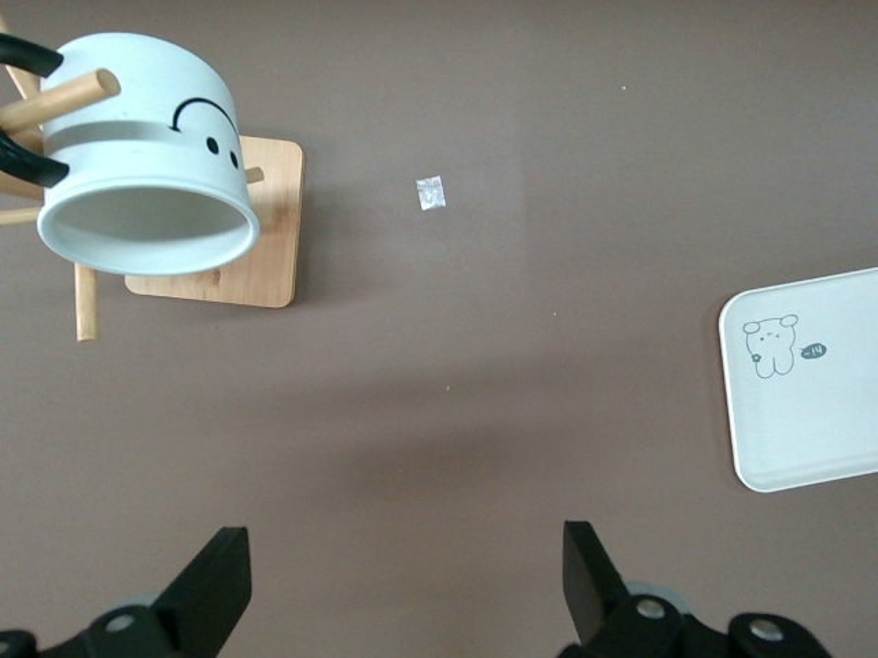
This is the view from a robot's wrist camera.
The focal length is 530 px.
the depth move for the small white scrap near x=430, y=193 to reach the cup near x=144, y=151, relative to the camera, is closer
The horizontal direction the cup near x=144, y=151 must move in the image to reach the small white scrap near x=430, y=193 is right.
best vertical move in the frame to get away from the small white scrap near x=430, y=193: down
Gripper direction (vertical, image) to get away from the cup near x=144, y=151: down.
